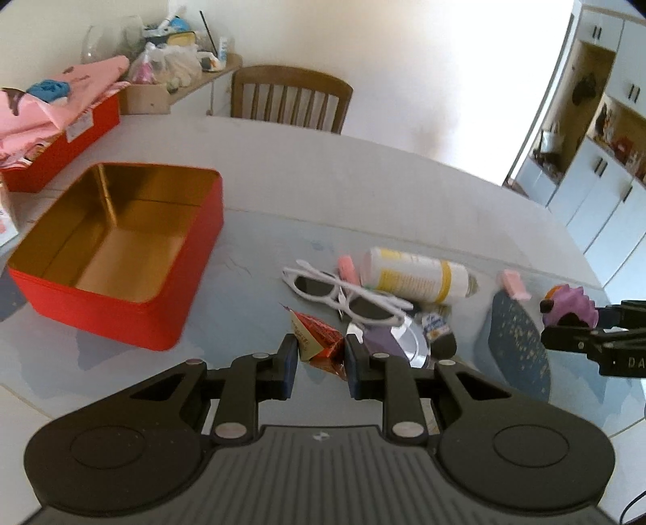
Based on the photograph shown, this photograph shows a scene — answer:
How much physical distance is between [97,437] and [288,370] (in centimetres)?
7.0

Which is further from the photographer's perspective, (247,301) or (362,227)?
(362,227)

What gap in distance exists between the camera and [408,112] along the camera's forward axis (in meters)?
1.087

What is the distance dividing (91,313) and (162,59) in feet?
2.205

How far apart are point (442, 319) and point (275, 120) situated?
1.073 meters

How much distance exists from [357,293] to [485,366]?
159 mm

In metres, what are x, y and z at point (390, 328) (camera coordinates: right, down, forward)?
(0.057, 0.048, 0.237)

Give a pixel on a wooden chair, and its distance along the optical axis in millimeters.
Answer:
(288, 97), 1025 millimeters

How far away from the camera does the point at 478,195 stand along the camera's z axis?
0.525 metres

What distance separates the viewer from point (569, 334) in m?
0.155

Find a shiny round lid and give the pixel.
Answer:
(408, 341)

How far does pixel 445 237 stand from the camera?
400 millimetres

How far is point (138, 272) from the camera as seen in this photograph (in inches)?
10.54

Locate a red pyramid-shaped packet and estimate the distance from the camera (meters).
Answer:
[317, 338], 0.146 meters

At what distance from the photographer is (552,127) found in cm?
207.8

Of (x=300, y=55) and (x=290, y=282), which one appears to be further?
(x=300, y=55)

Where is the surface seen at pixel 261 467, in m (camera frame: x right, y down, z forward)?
(-0.011, 0.037, 0.047)

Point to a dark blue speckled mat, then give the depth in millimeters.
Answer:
(521, 351), 283 millimeters

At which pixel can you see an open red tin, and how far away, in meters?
[121,250], 0.281 meters

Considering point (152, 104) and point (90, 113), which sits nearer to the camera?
point (90, 113)

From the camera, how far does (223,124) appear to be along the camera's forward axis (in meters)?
0.529

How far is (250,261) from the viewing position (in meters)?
0.304
